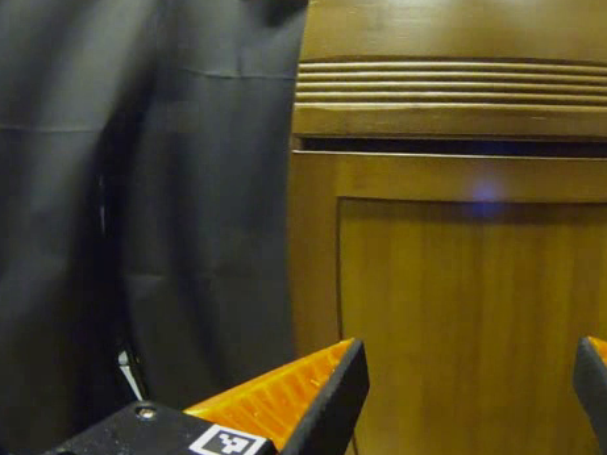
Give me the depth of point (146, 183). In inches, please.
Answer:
25.4
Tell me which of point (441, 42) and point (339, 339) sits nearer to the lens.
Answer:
point (441, 42)
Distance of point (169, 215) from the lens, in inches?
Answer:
26.6
